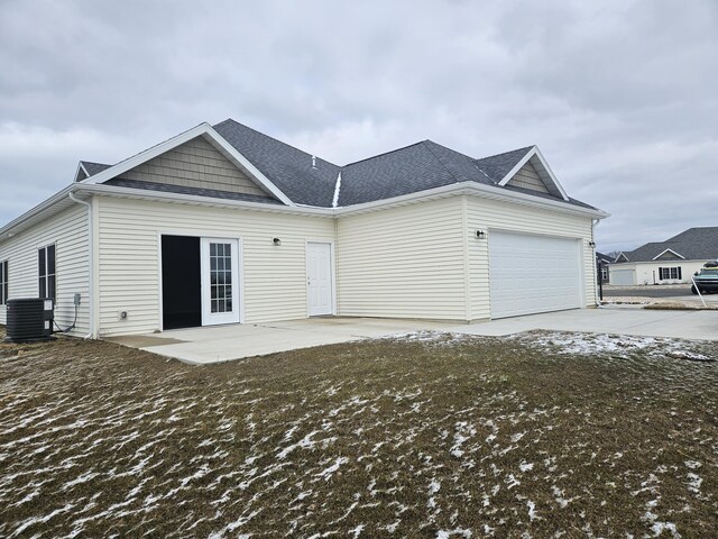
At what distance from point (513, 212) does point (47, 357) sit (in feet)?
33.3

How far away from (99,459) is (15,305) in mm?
7321

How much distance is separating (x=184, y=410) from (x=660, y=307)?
1344 cm

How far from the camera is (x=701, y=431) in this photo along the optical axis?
303 centimetres

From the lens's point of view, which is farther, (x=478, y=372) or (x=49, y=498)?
(x=478, y=372)

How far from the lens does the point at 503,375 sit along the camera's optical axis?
4.52 meters

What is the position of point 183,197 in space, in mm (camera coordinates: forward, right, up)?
(9430, -3784, 1559)

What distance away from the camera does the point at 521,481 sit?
8.04ft

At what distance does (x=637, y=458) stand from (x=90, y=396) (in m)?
4.58

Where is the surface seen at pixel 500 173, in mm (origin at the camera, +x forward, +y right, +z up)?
(11688, 3791, 2562)

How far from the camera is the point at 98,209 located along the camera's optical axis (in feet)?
27.8

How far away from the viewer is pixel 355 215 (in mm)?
12156

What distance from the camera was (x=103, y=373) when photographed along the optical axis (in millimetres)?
5238

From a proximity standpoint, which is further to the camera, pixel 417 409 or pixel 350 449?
pixel 417 409

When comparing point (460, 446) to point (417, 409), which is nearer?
point (460, 446)

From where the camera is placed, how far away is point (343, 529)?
6.83 feet

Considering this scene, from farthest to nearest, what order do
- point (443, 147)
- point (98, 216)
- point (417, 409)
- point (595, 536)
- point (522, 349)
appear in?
point (443, 147), point (98, 216), point (522, 349), point (417, 409), point (595, 536)

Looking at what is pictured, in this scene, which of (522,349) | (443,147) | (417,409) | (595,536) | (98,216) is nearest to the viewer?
(595,536)

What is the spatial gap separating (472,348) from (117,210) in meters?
7.32

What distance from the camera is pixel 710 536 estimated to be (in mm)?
1915

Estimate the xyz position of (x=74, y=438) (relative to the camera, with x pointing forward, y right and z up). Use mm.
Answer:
(3225, -2096, -1244)

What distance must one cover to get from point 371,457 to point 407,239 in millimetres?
8465

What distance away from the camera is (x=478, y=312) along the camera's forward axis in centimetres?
995
